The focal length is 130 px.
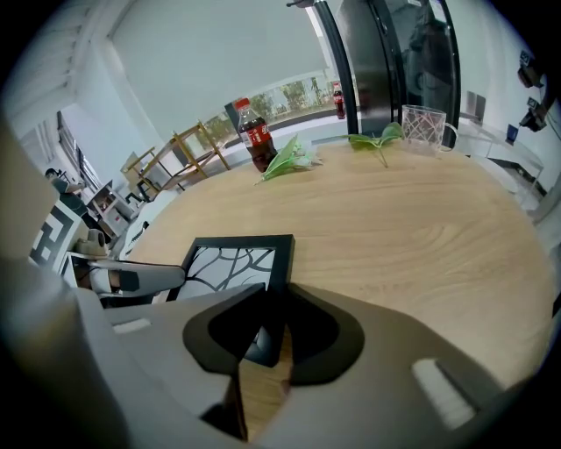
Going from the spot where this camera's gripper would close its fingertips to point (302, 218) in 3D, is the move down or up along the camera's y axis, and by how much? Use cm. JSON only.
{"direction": "up", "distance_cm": 5.1}

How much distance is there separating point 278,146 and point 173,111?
3.442 ft

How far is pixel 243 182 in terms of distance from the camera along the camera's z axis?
0.945ft

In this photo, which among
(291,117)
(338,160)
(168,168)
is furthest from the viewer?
(168,168)

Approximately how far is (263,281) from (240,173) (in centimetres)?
29.8

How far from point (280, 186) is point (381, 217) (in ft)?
0.52

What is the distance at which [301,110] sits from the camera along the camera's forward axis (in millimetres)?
891

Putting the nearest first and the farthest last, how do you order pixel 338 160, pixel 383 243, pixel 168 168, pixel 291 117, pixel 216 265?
1. pixel 383 243
2. pixel 216 265
3. pixel 338 160
4. pixel 291 117
5. pixel 168 168

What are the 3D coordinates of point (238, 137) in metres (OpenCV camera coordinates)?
(-0.353, -0.724, 1.072)

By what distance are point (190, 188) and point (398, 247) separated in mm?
582

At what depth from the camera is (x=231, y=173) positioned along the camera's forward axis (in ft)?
1.20

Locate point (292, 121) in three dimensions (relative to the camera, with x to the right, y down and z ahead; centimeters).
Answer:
(11.6, -76.7, 92.7)

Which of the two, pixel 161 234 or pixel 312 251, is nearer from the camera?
pixel 312 251

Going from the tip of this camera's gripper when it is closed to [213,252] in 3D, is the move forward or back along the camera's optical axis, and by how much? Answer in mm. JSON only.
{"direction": "forward", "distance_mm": 37}

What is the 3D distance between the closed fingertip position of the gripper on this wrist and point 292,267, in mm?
24

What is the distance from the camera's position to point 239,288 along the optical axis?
0.09 metres

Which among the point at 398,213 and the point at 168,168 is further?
the point at 168,168

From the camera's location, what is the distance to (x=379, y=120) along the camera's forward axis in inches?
17.24

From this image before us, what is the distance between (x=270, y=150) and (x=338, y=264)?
0.25 m

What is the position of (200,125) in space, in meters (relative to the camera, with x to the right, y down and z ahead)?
(-0.476, -0.561, 0.651)

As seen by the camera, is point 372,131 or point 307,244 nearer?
point 307,244

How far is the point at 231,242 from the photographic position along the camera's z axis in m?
0.14

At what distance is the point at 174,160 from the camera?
1188 mm

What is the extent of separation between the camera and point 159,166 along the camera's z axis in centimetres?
103.2

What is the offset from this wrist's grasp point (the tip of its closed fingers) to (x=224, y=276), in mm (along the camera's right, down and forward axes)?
(-47, 8, 18)

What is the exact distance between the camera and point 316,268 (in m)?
0.11
